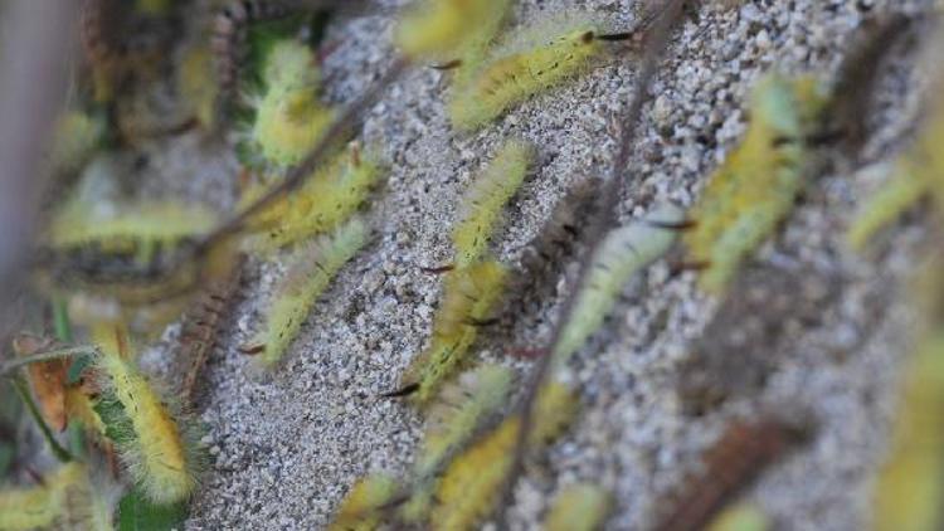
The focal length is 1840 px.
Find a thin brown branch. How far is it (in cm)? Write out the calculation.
Pixel: (307, 161)
Edges: (176, 264), (408, 63)
Apparent size = √((408 − 176)² + (264 − 63)²) = 307 px
Physical size ≈ 5.5 cm
Distance = focal length × physical size / apparent size = 1840 × 5.5 / 307 = 33.0 cm
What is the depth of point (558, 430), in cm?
26.4
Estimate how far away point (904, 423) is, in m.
0.236
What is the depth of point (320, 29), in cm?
35.6
